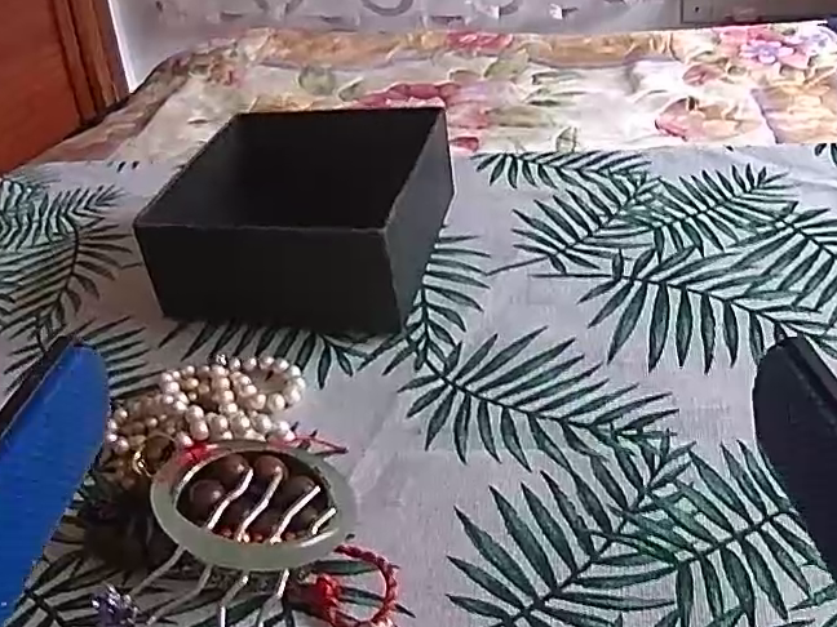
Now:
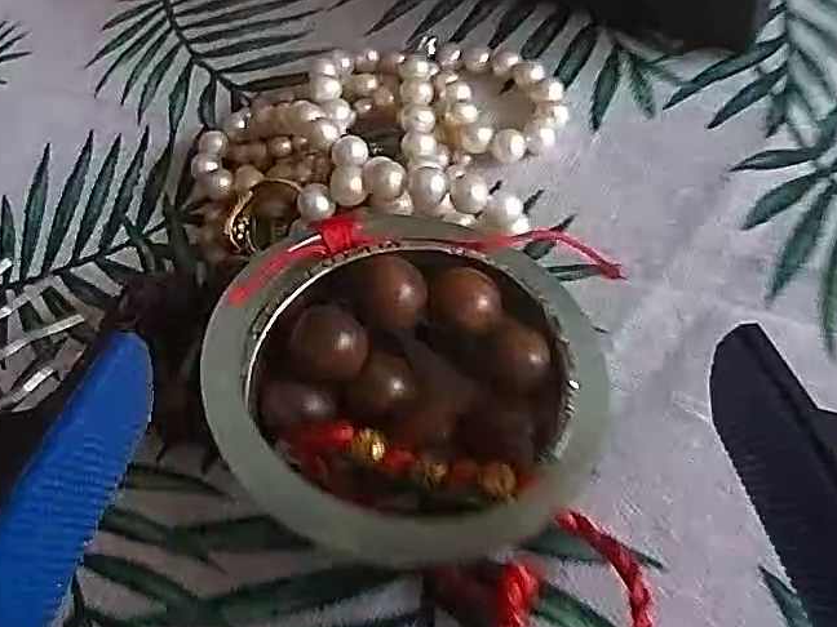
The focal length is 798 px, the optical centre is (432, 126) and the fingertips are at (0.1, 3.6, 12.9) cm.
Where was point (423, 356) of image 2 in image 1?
[258, 491]
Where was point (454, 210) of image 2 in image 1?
[255, 434]
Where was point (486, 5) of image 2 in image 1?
[249, 333]
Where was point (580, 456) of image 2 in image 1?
[345, 525]
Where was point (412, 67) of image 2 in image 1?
[215, 372]
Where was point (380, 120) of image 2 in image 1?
[203, 400]
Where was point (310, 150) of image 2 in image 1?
[170, 419]
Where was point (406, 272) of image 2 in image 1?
[238, 461]
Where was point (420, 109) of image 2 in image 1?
[224, 391]
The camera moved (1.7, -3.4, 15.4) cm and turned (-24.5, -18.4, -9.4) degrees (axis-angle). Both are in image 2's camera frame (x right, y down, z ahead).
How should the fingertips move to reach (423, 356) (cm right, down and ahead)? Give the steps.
Same point in image 1: (258, 491)
Lens distortion: too large to triangulate
Depth by eye ≈ 13.3 cm
Right of the camera ≈ -0.1 cm
Down from the camera ≈ 4.0 cm
From the fingertips = (right, down, depth) - fingertips = (-0.1, 4.0, 13.3) - (0.1, 3.6, 12.9) = (-0.2, 0.4, 0.4) cm
Between the fingers? yes
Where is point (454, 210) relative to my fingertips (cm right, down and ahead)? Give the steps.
Same point in image 1: (255, 434)
Lens distortion: too large to triangulate
Depth by eye ≈ 16.1 cm
Right of the camera = (x - centre x) × depth / focal length = (454 - 432) × 16.1 / 798 = 0.4 cm
Down from the camera = (y - centre y) × depth / focal length = (210 - 126) × 16.1 / 798 = 1.7 cm
From the fingertips = (right, down, depth) - fingertips = (0.4, 1.7, 16.1) - (0.1, 3.6, 12.9) = (0.3, -1.9, 3.2) cm
Between the fingers? no
